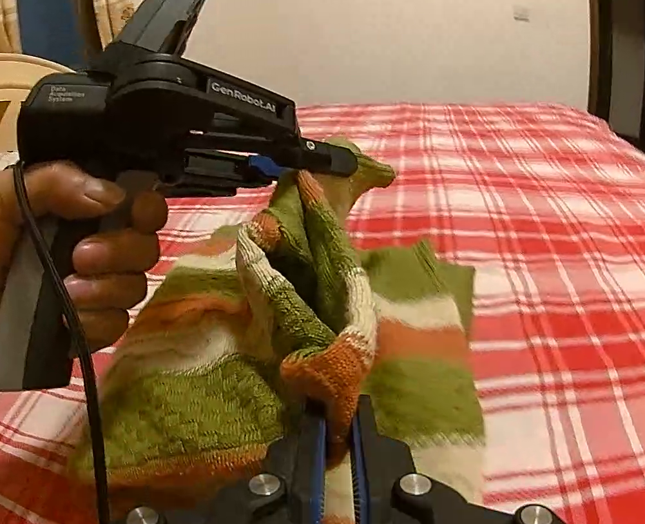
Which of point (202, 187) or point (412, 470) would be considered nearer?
point (412, 470)

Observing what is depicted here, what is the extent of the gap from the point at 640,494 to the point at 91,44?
2.156 m

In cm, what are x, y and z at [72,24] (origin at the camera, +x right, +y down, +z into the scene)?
(-114.8, -113.1, 131.3)

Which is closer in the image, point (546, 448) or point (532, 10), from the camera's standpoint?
point (546, 448)

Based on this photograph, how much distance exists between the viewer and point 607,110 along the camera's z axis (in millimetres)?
2899

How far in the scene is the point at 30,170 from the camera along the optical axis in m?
0.124

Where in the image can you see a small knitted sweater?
[214,394]

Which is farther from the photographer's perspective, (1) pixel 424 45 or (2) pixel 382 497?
(1) pixel 424 45

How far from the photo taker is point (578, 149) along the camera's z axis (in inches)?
26.16

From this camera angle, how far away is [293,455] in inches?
3.46

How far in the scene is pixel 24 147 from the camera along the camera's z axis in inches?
4.58

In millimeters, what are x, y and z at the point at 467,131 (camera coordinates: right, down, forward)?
(321, -299, 815)

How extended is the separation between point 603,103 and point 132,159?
4.127 metres

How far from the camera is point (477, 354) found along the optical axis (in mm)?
248

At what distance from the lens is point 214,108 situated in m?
0.141

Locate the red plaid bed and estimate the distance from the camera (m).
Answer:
(618, 310), 0.265 m

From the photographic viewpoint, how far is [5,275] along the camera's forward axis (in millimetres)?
129

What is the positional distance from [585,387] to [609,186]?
0.453m

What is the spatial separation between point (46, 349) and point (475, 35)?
224.8 cm
